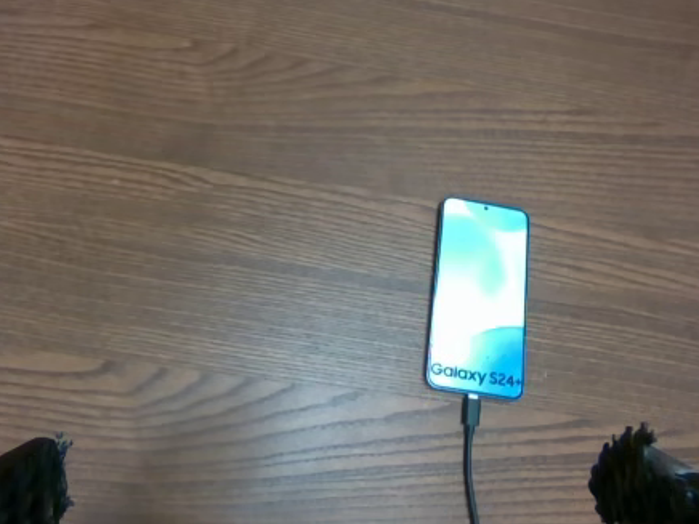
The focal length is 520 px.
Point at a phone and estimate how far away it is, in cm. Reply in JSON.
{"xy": [478, 308], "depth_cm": 40.9}
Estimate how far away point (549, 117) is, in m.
0.48
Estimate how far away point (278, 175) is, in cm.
42.8
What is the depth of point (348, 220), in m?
0.42
